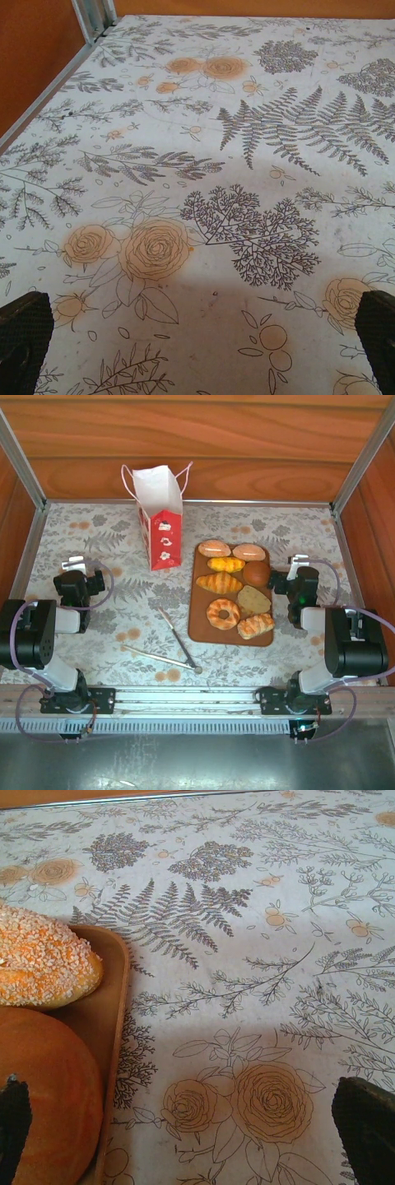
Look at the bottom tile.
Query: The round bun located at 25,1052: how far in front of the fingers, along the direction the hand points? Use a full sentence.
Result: Measured along the approach axis, the fingertips are short of the round bun located at 25,1052 by 3.2 cm.
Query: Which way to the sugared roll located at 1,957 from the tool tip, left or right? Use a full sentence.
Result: Aligning the TCP with the sugared roll located at 1,957 requires a shift to the left.
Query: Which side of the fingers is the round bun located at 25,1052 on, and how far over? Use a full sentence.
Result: Taken left-right from the claw, the round bun located at 25,1052 is located 6.2 cm left.
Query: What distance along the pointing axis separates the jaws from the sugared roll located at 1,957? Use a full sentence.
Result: The sugared roll located at 1,957 lies ahead of the gripper tips, along the gripper axis, by 7.7 cm.
